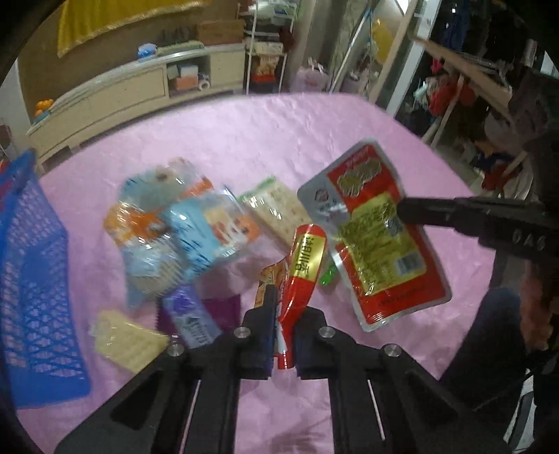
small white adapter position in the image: no small white adapter in this image
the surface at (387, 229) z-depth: 12 cm
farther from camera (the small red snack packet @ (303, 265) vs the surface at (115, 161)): the surface at (115, 161)
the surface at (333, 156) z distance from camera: 30 cm
